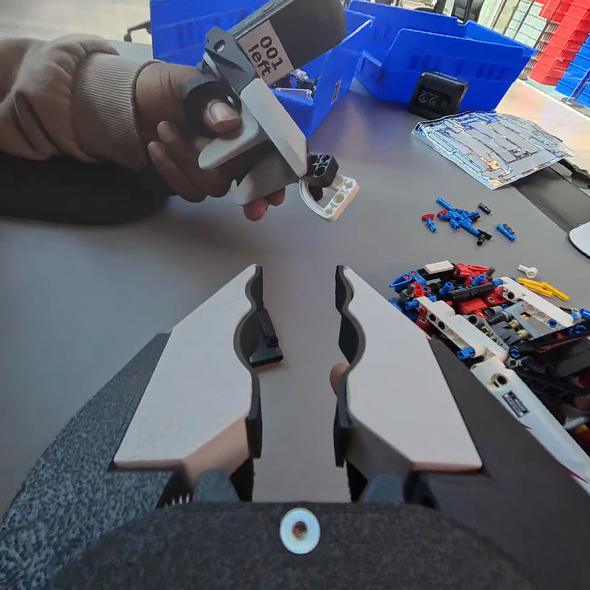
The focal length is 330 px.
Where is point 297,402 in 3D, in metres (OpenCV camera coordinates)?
(0.001, 0.064, 0.195)

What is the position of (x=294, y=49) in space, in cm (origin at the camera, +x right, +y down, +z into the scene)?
(0.0, -19.1, 25.9)

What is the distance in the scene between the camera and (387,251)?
30.3cm

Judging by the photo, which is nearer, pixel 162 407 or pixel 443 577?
pixel 443 577

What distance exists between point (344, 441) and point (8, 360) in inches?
8.07

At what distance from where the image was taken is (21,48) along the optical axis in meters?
0.255

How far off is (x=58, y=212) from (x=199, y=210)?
0.107 m

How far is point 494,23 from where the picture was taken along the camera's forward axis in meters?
2.649

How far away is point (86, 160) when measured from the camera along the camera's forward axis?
0.955 ft

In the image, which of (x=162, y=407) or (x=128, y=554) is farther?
(x=162, y=407)

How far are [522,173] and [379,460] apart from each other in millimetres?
514

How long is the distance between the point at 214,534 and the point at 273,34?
0.305 meters

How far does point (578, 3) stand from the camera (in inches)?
143.03

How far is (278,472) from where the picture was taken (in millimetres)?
169

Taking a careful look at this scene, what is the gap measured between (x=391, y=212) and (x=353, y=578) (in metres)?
0.343

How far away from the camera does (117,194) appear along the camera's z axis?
0.915ft

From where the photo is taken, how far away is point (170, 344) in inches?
3.59

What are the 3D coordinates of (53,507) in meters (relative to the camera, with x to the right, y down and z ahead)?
(-0.041, 0.036, 0.056)

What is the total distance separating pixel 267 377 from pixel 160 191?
0.209m

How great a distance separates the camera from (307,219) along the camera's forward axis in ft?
1.046
